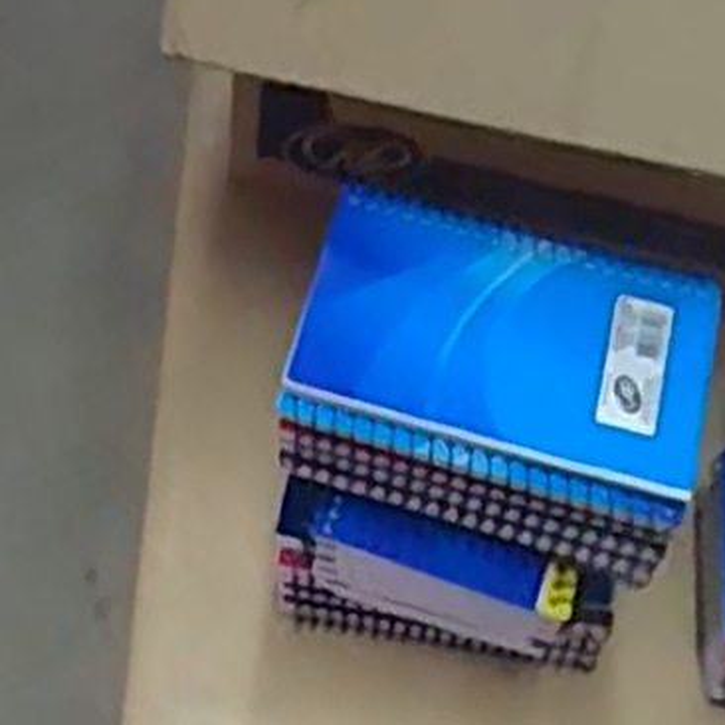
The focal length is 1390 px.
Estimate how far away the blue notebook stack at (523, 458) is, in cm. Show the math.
Edges: (533, 239), (429, 645)
Actual size ~ 15.4 cm
Size in pixels = sqrt((533 - 429)**2 + (645 - 239)**2) = 419 px
Depth = focal length * actual size / size in pixels = 1390 * 15.4 / 419 = 51.1 cm
